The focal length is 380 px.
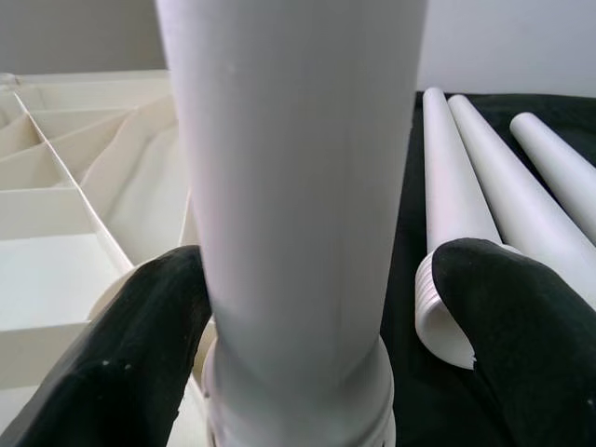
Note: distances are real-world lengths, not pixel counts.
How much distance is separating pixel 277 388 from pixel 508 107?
452 millimetres

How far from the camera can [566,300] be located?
2.51 inches

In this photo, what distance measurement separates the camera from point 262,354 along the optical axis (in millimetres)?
72

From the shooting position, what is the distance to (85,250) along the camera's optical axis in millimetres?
232

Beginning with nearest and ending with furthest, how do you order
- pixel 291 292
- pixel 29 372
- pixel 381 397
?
pixel 291 292, pixel 381 397, pixel 29 372

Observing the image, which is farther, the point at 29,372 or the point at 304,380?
the point at 29,372

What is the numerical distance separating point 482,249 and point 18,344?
0.573ft

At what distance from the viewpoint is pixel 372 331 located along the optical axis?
79 mm

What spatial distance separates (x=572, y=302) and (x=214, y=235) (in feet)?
0.204

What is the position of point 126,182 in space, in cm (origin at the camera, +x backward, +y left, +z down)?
(-30.8, 14.1, -2.9)

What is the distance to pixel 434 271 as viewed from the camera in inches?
4.09

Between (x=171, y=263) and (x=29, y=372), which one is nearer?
(x=171, y=263)

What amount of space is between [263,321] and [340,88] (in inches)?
1.61

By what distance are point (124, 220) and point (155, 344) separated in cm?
22.5

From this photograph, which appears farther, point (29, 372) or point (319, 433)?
point (29, 372)

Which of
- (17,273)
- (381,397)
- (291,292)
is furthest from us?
(17,273)

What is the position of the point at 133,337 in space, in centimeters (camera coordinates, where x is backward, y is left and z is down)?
(-6.0, 2.6, 1.9)

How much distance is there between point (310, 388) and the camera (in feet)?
0.242

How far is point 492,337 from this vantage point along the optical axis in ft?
0.242

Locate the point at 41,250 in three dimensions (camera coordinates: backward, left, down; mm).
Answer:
(-230, 158, 20)

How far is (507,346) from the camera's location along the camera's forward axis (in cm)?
6.9

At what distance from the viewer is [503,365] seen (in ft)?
0.228

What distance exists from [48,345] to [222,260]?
0.432 feet
